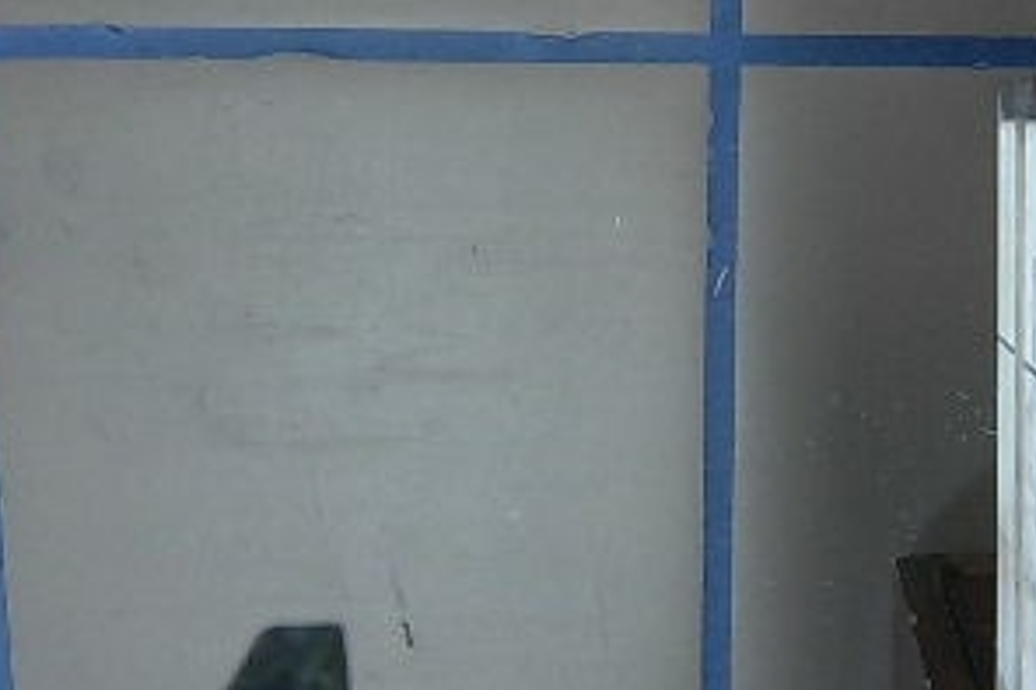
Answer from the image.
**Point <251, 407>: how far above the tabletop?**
Its height is 0.0 centimeters.

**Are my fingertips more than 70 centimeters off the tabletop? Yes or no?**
No.

